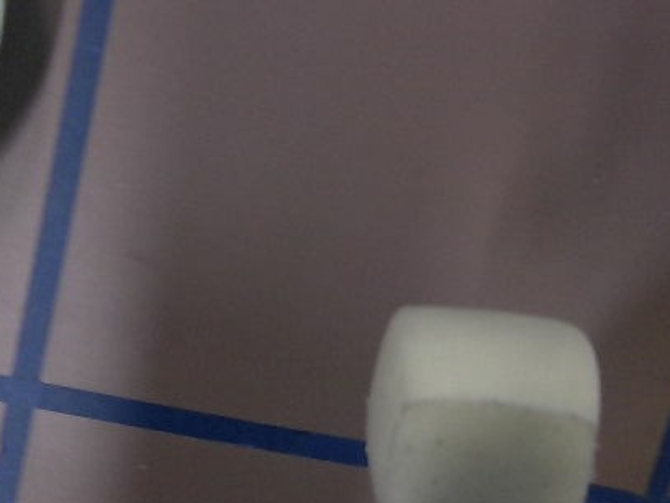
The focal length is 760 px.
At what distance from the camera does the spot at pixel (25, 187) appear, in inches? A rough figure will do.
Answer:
10
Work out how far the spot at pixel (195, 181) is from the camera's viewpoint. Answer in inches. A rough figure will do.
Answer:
11
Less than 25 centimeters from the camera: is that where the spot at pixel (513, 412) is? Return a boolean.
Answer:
True
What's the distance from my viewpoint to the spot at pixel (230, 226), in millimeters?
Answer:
270
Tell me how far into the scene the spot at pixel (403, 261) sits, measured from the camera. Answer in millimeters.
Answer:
272
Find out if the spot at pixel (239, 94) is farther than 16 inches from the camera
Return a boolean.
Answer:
False
